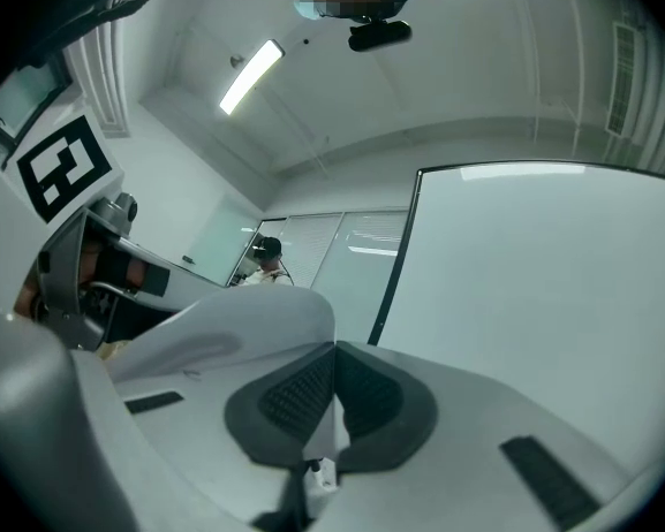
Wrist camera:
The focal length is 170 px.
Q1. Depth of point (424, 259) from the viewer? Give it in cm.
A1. 30.1 cm

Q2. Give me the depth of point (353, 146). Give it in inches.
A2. 88.7 in

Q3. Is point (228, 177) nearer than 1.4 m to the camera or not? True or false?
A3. false

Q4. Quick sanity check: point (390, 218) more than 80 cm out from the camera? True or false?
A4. true

